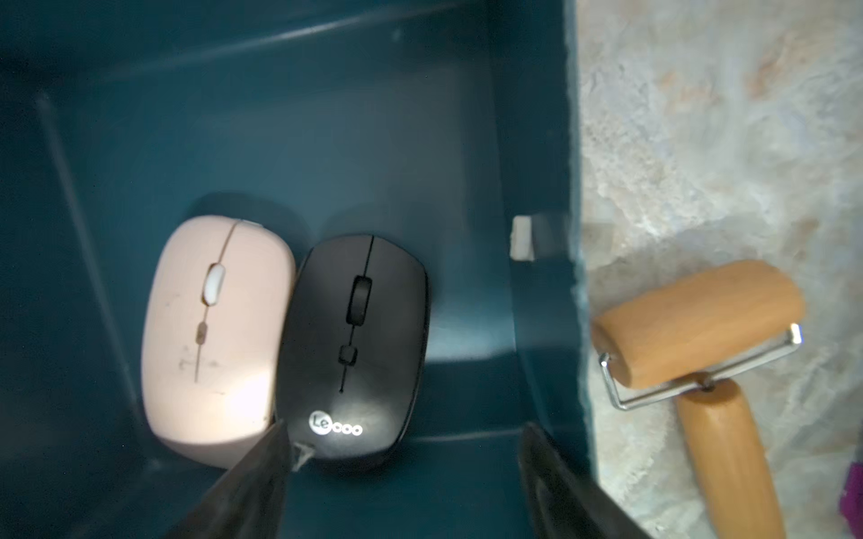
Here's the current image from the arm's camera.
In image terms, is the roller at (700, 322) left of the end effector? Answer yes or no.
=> no
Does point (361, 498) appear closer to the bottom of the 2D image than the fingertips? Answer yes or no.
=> Yes.
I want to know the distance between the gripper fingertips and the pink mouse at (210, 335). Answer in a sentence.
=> The pink mouse at (210, 335) is 3.5 in away.
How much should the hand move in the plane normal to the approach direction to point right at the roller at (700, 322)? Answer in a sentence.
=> It's 3.9 in to the right and 1.0 in up in the gripper's frame.
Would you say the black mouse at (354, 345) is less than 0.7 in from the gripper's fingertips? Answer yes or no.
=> no
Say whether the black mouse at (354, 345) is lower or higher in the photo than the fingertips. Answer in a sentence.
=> The black mouse at (354, 345) is higher in the photo.
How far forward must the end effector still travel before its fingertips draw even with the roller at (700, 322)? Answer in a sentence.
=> It's 1.0 in.
